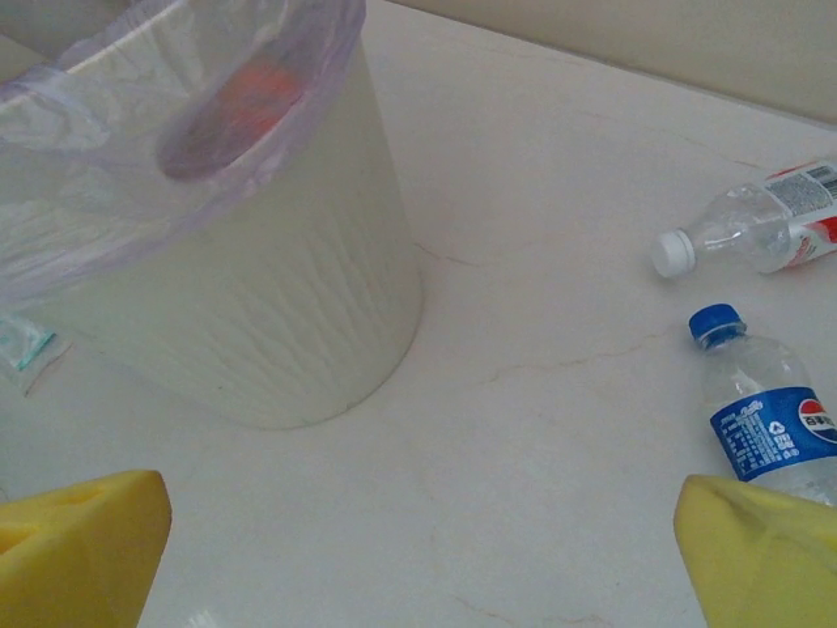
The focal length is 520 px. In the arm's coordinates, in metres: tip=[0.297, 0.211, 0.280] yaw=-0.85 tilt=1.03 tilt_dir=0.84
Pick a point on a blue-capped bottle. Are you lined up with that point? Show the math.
Blue-capped bottle: at (774, 428)
Where the gripper would land if lowered straight down: (503, 590)
Gap right in the image ≈ 0.157 m
Gap up in the image ≈ 0.073 m
Image right, in the arm's axes = (cos(yaw), sin(yaw)) = (cos(-0.85), sin(-0.85)) = (0.660, -0.751)
Image up, in the arm's axes = (-sin(yaw), cos(yaw)) = (0.751, 0.660)
Move = gap right × image right + gap up × image up = 0.157 × (0.660, -0.751) + 0.073 × (0.751, 0.660) = (0.158, -0.070) m
Target = tip + move = (0.297, 0.211) + (0.158, -0.070) = (0.455, 0.141) m
Length of the move = √(0.158² + (-0.070)²) = 0.173 m
Lined up (within 0.02 m)? 0.173 ≥ 0.02, so no
